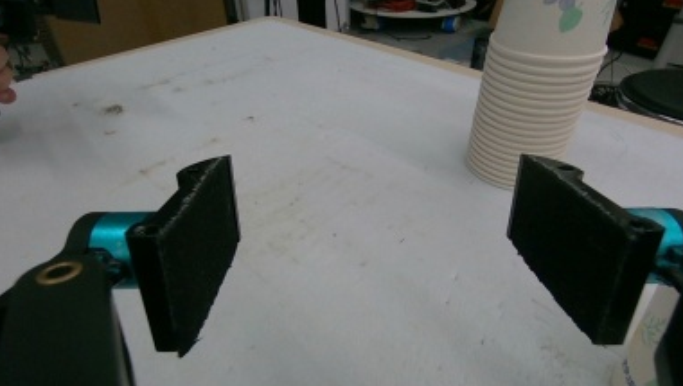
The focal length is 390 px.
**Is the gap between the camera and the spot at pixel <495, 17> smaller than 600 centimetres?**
yes

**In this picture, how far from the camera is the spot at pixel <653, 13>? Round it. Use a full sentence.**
The distance between the lens and the spot at pixel <653, 13> is 224 centimetres.

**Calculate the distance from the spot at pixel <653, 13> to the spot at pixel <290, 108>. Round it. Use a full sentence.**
The distance separating the spot at pixel <653, 13> and the spot at pixel <290, 108> is roughly 276 centimetres.

